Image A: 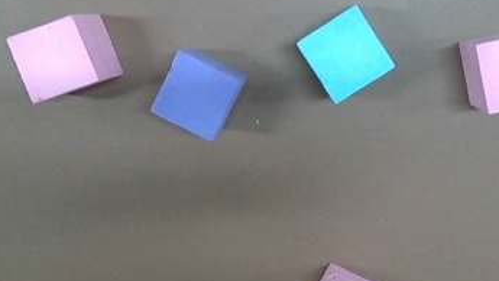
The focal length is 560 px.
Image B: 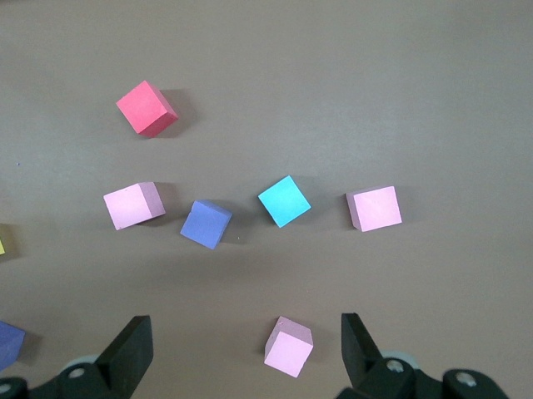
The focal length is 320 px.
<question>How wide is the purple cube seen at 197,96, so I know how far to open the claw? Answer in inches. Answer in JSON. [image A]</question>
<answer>{"value_in": 2.4}</answer>
